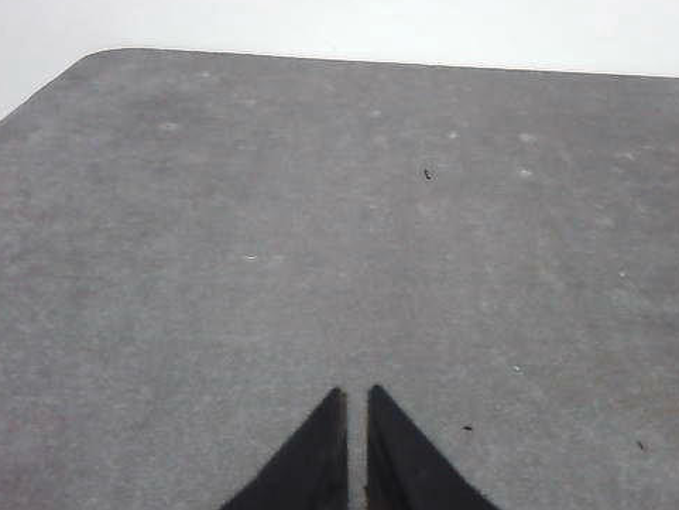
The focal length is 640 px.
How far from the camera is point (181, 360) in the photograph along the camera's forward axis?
0.304 m

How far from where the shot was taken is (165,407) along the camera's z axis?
280mm

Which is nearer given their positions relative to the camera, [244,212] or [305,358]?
[305,358]

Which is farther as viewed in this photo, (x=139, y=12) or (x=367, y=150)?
(x=139, y=12)

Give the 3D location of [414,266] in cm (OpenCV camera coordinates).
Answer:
(4.4, 0.7, 37.9)

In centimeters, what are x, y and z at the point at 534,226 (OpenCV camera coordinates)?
(13.0, -1.9, 42.4)

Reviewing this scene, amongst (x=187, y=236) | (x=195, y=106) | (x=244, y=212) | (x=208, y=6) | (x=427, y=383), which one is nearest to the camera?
(x=427, y=383)

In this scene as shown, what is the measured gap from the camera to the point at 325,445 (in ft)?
0.320

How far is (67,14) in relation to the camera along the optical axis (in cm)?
69.5

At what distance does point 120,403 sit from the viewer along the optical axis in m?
0.281

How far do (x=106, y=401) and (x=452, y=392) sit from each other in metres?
0.153

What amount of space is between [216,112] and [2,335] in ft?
1.020

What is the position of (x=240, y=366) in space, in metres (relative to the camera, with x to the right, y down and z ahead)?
(-0.046, 0.052, 0.303)

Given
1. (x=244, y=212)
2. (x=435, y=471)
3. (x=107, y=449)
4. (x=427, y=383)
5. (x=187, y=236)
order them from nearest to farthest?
(x=435, y=471)
(x=107, y=449)
(x=427, y=383)
(x=187, y=236)
(x=244, y=212)

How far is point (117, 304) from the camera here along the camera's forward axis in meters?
0.339

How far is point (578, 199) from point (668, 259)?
83 millimetres

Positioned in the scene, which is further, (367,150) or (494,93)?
(494,93)

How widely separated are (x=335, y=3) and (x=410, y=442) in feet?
2.172

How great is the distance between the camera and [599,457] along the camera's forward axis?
0.264 m

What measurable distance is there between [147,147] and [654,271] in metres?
0.373

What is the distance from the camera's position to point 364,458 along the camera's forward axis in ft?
0.853

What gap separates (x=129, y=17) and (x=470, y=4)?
0.367m

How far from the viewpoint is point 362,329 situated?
32.8 cm
